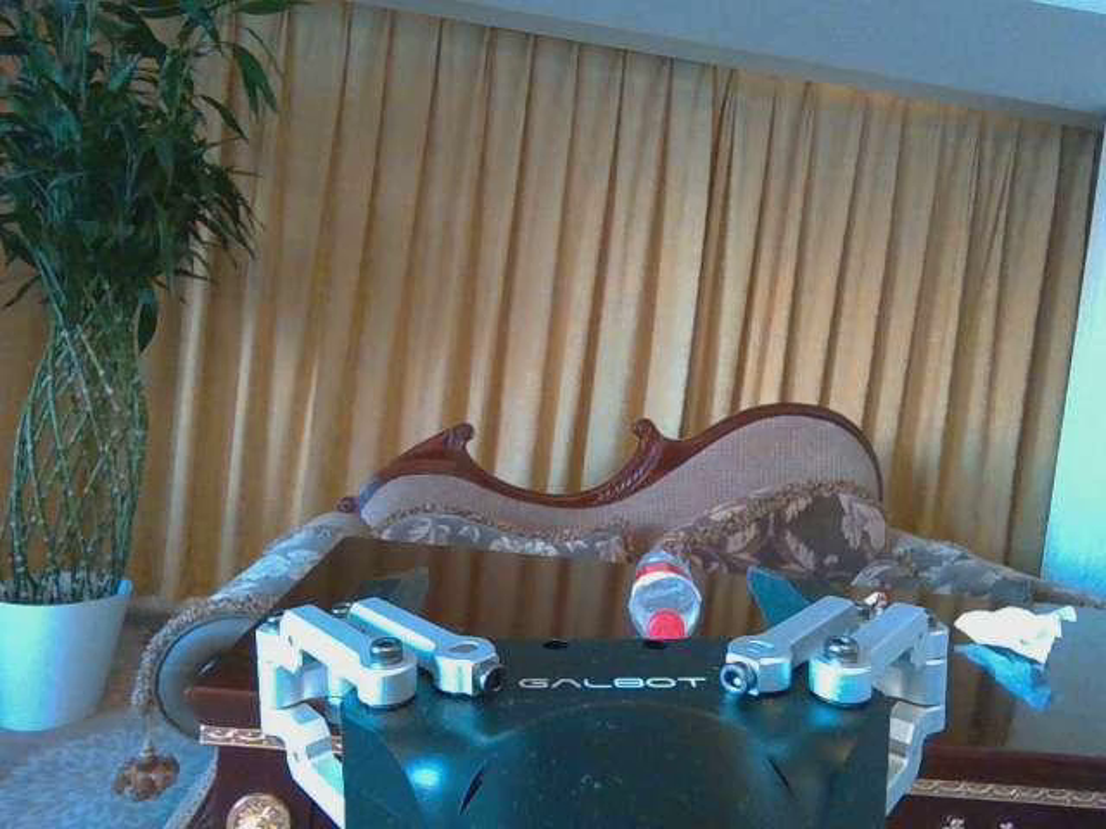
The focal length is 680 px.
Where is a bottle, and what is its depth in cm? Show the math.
Pixel: (661, 598)
Endpoints: (630, 590), (703, 603)
Size in pixels = sqrt((703 - 630)^2 + (603 - 590)^2) = 74 px
True size ≈ 7.2 cm
Distance = focal length * true size / size in pixels = 680 * 7.2 / 74 = 66.2 cm
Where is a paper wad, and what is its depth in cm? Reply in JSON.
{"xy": [1018, 631], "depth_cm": 74.9}
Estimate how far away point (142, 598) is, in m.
2.517
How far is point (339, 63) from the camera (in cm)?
249.1
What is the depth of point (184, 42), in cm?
185.7
